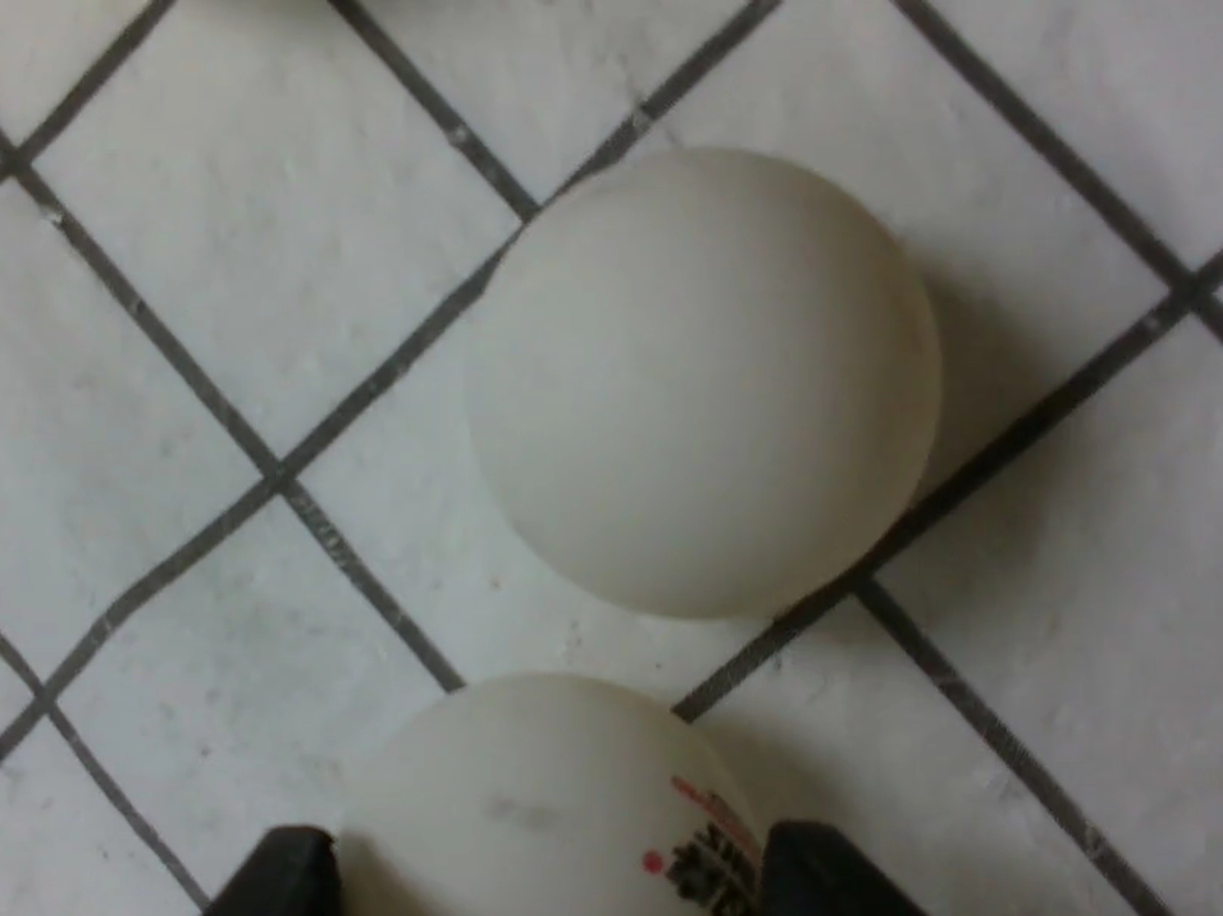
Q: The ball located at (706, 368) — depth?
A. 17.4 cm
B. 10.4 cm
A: B. 10.4 cm
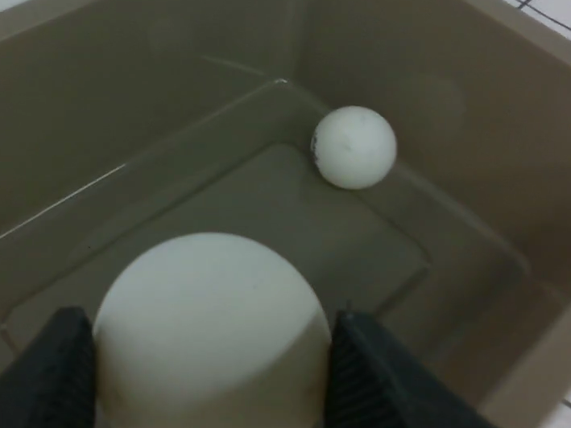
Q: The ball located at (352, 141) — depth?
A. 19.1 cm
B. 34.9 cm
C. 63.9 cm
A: B. 34.9 cm
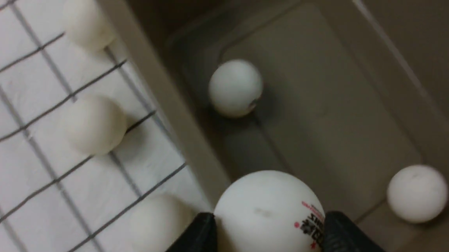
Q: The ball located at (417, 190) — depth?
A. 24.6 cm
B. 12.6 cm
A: A. 24.6 cm
